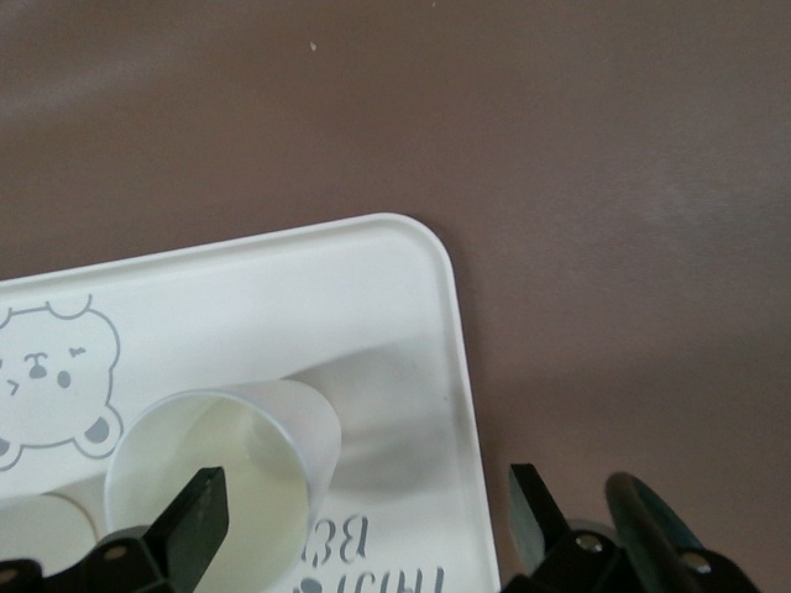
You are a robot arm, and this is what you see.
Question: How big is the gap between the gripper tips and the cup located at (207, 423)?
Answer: 9.9 cm

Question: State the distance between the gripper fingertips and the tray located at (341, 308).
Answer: 10.0 cm

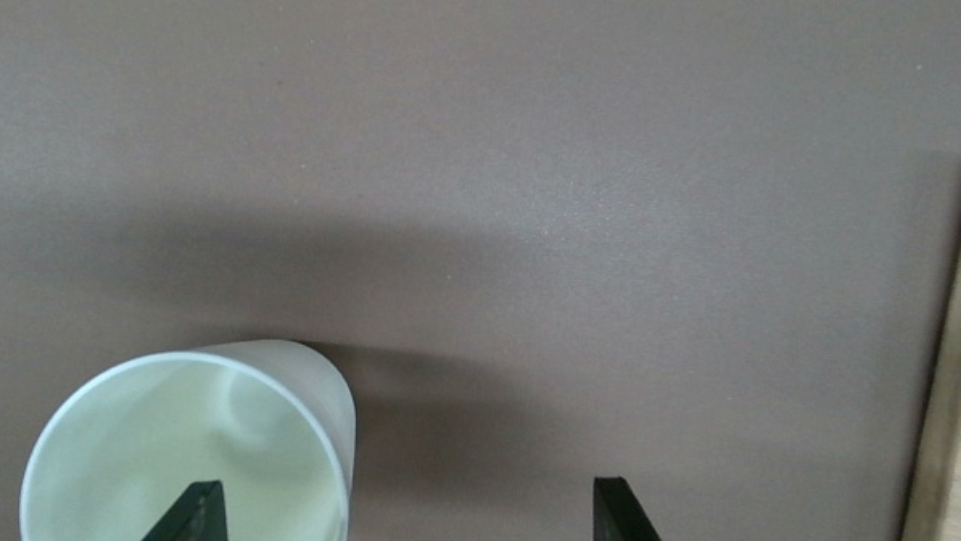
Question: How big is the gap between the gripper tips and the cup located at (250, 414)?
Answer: 8.5 cm

